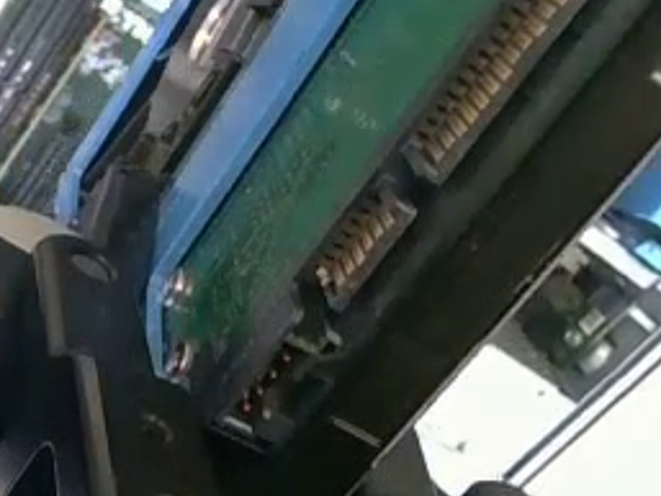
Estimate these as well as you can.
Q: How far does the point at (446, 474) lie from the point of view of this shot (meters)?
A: 0.430
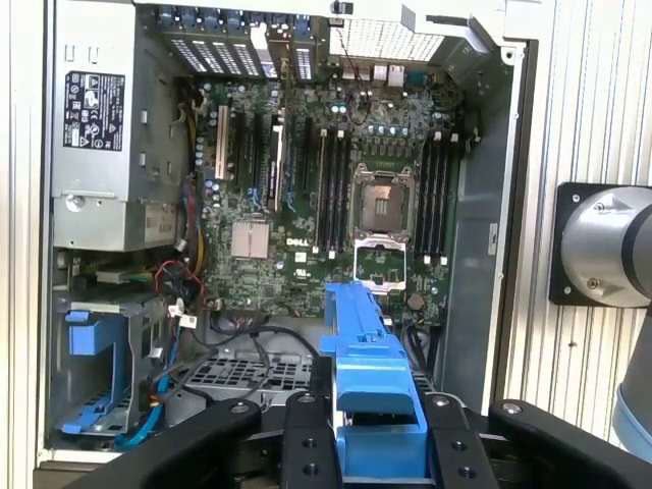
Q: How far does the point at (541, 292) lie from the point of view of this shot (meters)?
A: 0.542
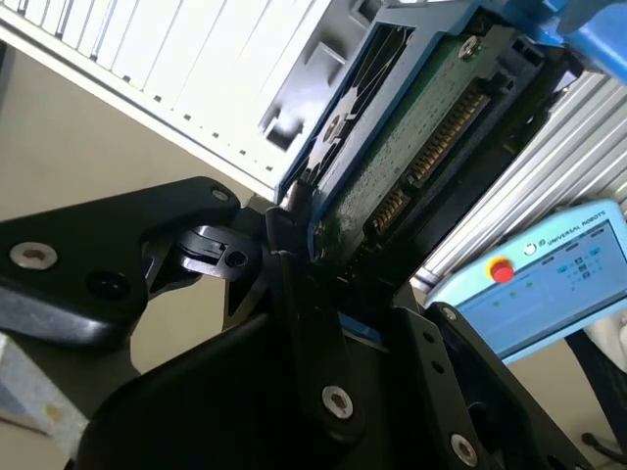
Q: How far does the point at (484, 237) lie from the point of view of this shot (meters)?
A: 0.566
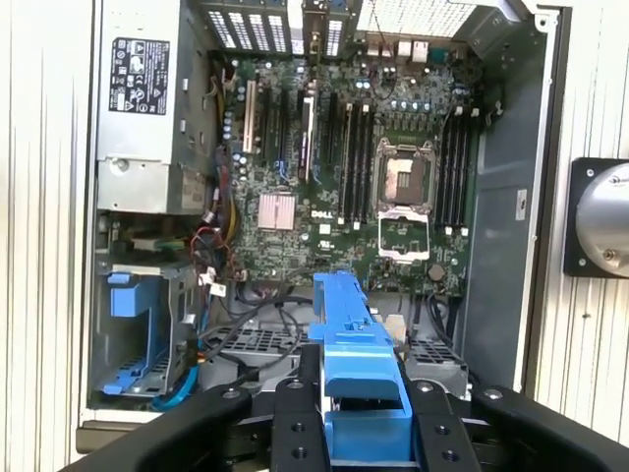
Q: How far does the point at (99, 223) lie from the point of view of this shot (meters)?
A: 0.366
